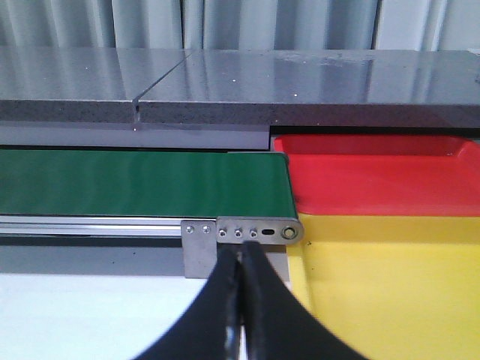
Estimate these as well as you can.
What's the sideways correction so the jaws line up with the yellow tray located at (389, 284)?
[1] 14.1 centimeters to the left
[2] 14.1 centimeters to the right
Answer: [2] 14.1 centimeters to the right
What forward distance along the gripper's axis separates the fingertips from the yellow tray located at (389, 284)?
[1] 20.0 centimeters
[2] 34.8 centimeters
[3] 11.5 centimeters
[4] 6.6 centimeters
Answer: [1] 20.0 centimeters
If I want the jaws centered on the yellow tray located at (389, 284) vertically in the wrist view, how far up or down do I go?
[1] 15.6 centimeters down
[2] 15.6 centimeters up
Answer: [1] 15.6 centimeters down
